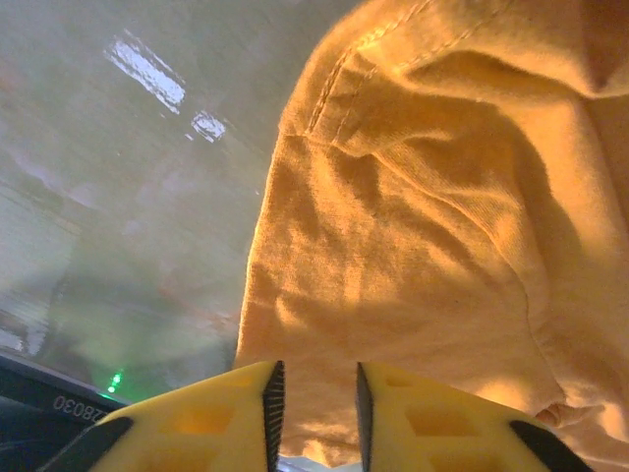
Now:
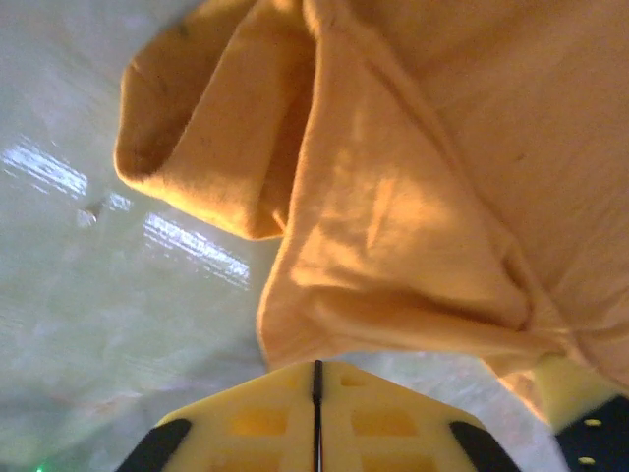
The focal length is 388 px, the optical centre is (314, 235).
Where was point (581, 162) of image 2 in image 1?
out of view
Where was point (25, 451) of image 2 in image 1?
[112, 350]
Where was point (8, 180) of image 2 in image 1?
out of view
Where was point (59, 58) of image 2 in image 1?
out of view
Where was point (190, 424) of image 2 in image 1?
on the gripper
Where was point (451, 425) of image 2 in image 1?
on the gripper
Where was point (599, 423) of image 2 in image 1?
out of view
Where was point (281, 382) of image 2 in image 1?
on the gripper
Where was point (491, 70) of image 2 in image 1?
out of view
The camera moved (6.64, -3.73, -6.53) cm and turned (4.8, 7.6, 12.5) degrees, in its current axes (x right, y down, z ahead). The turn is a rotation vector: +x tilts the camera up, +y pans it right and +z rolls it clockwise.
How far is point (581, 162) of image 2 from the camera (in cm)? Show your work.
In image 1: out of view, so can't triangulate
Depth ≈ 20.8 cm
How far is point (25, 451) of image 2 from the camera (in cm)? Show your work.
In image 1: (112, 350)
Lens distortion: small
Without the rotation = (112, 350) rotated by (-4.8, -7.6, -12.5) degrees = (71, 450)
Disparity in x = 71 - 25 = 46 px
Pixels from centre = 71 - 314 = -243 px
Depth = (focal length · move right - pixels from centre · move ahead) / disparity = (388 · 6.64 - (-243) · (-6.53)) / 46 = (2576.32 - 1586.79) / 46 = 989.53 / 46 = 21.5 cm
